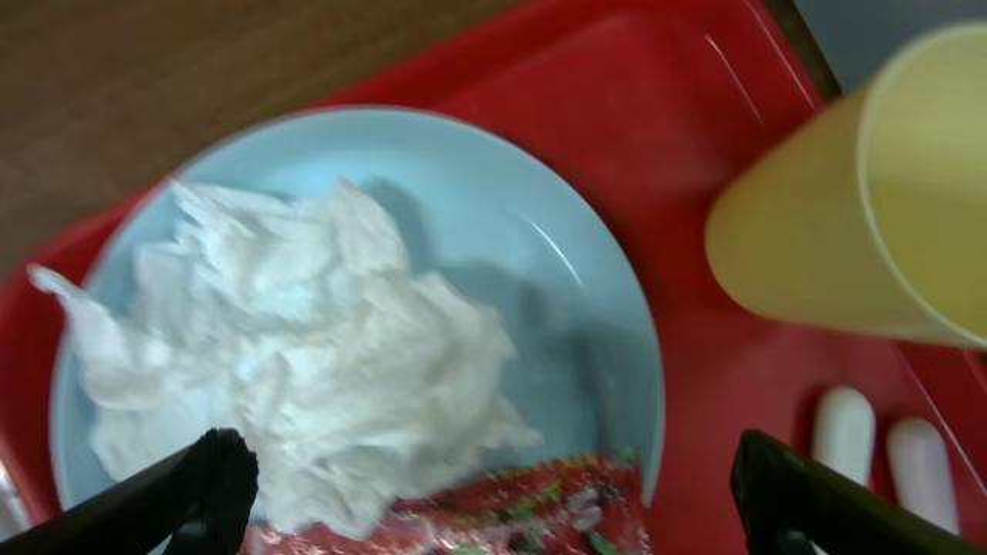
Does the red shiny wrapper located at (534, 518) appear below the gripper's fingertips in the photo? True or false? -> True
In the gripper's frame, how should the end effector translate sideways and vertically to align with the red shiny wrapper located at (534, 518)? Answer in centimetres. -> Right: 1.2cm; down: 5.3cm
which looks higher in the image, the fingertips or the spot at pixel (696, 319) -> The spot at pixel (696, 319)
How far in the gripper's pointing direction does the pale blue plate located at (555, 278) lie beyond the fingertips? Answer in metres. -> Approximately 0.093m
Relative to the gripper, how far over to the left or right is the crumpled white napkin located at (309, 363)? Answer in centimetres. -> Left: 5.6cm
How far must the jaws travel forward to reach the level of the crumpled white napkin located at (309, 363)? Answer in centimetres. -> Approximately 5.6cm
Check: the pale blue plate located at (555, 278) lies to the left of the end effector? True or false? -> False
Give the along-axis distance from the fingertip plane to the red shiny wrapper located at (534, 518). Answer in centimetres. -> Approximately 2.8cm
